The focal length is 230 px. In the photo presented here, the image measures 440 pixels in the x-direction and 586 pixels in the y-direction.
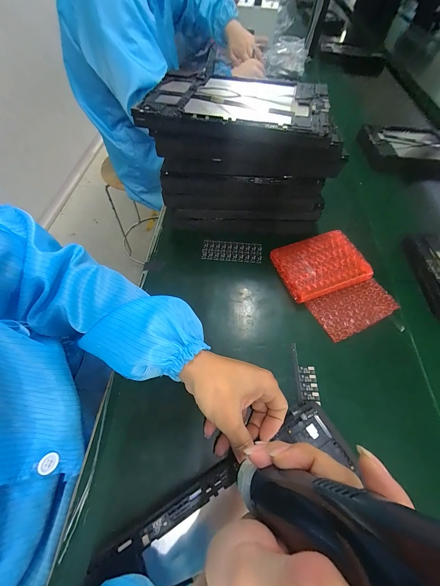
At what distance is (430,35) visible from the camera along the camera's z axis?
1204 mm

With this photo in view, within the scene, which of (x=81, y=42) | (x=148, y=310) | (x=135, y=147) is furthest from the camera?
(x=135, y=147)

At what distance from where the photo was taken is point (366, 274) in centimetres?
34.8

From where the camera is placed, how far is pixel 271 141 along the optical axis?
0.916ft

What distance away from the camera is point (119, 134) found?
0.723m

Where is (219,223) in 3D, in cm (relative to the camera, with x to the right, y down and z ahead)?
(-0.1, -11.8, 39.9)

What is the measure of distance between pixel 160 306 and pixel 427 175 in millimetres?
699

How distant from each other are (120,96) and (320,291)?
0.641 metres

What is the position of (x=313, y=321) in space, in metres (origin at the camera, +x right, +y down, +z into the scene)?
(0.130, 0.039, 0.328)

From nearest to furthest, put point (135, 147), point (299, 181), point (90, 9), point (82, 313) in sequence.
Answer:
point (82, 313)
point (299, 181)
point (90, 9)
point (135, 147)

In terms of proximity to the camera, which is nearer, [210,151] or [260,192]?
[210,151]

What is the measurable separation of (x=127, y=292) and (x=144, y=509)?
0.709ft

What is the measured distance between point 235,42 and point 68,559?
3.785 ft

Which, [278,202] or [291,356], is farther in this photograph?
[278,202]

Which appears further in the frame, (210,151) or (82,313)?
(210,151)

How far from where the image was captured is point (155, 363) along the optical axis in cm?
21.4

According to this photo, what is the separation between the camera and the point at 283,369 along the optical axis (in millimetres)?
297

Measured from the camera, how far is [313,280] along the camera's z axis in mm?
335

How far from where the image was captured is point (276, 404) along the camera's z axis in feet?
0.779

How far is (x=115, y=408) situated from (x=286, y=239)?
359mm

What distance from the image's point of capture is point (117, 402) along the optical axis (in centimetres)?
27.5

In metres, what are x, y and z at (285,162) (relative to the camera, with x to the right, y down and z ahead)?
(0.086, -0.170, 0.306)

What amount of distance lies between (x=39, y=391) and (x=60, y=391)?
18 millimetres
